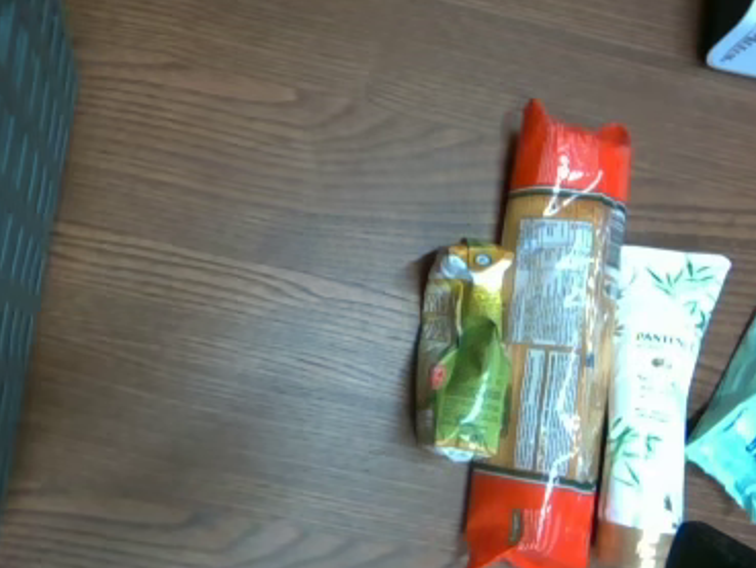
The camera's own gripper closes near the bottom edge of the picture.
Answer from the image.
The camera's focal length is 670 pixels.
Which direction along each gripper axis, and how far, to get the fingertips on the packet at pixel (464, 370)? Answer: 0.092 m to the right, then 0.126 m down, then 0.268 m forward.
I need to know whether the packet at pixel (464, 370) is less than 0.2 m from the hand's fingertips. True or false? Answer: False.
